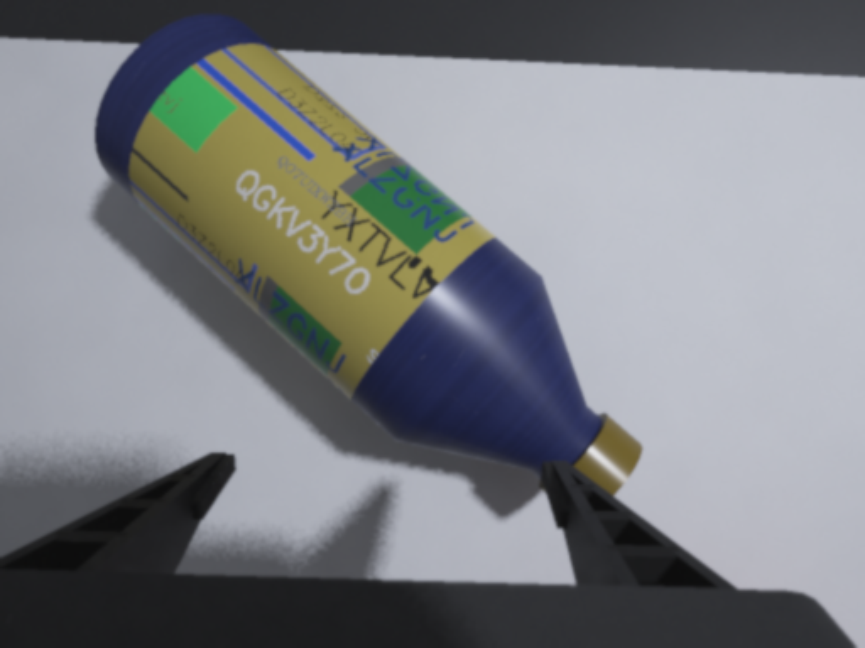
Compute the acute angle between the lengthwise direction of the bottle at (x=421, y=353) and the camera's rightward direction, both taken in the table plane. Approximately 42°
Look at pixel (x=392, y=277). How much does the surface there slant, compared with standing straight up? Approximately 84°
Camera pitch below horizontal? Approximately 83°
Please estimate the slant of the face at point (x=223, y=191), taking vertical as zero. Approximately 74°
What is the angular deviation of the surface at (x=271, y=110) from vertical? Approximately 61°
